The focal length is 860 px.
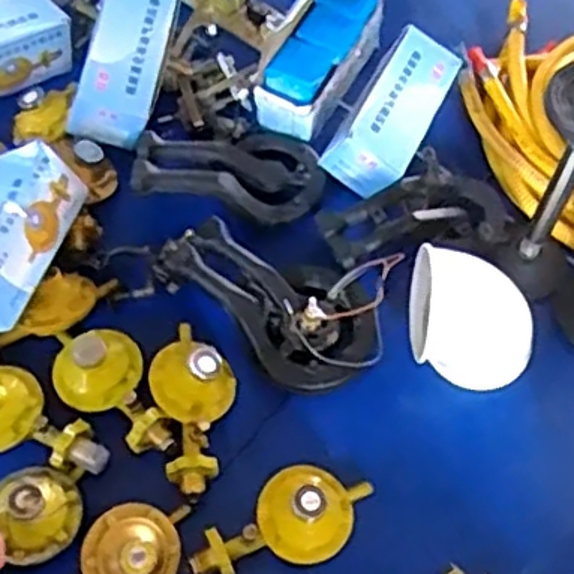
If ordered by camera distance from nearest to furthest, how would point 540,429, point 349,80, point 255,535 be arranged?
point 255,535
point 540,429
point 349,80

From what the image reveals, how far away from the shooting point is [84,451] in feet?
2.581

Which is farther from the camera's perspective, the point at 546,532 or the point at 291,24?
the point at 291,24

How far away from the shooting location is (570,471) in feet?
2.741

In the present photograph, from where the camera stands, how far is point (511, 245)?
3.015ft

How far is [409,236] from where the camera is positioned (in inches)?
35.04

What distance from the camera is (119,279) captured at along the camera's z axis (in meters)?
0.878

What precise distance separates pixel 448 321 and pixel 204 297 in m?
0.244

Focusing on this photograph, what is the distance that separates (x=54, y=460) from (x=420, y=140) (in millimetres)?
504

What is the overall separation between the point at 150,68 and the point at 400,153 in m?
0.291

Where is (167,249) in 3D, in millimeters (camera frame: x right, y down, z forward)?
(-121, -38, 868)

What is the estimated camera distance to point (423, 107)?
3.147 feet

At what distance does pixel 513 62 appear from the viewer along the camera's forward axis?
3.410 feet

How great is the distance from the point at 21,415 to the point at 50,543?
121mm

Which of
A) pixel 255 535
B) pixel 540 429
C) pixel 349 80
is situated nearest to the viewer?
pixel 255 535

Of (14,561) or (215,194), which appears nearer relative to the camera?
(14,561)

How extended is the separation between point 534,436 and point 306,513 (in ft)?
0.872

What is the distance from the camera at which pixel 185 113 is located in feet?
3.327

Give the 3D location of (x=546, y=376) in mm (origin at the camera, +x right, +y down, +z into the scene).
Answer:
(270, 94, 890)

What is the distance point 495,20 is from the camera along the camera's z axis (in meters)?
1.146

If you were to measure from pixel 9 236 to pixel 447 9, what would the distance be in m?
0.674

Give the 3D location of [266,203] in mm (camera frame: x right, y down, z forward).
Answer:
(-23, -92, 935)
